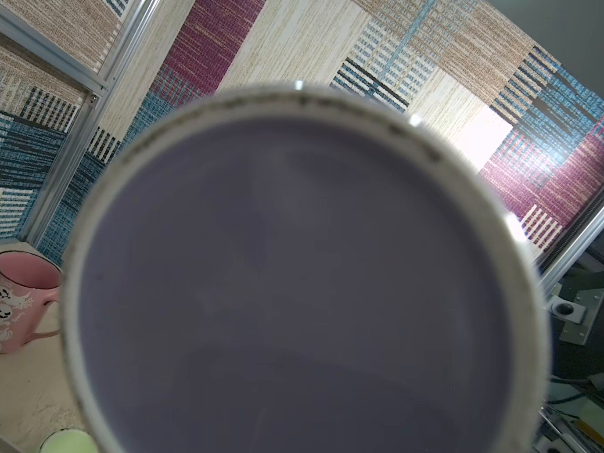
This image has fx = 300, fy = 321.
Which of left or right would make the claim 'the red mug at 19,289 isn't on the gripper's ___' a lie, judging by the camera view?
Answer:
left
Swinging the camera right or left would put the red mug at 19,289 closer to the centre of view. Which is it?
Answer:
left
